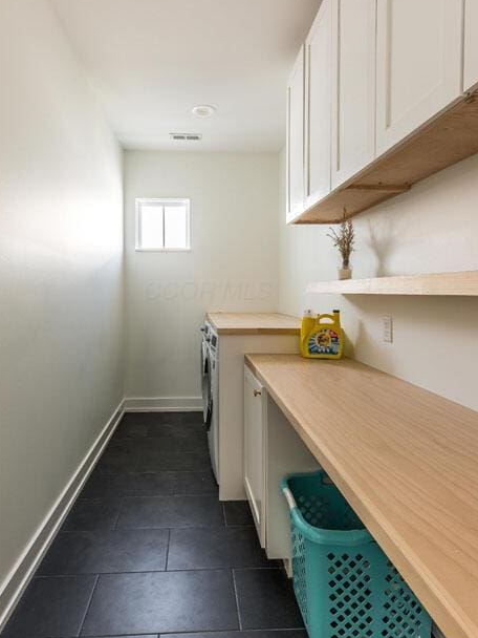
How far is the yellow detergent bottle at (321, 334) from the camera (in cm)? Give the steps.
Opposite edges: (334, 309), (334, 359)
Real span: about 27.6 cm
Apparent span = 359 - 309 = 50 px
Focal length: about 390 px
Depth = focal length * real span / apparent span = 390 * 27.6 / 50 = 215.3 cm
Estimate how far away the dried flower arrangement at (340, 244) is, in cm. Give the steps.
Opposite edges: (344, 209), (339, 280)
Real span: about 37.9 cm
Apparent span = sqrt((344 - 339)^2 + (280 - 209)^2) = 71 px
Depth = focal length * real span / apparent span = 390 * 37.9 / 71 = 208.2 cm
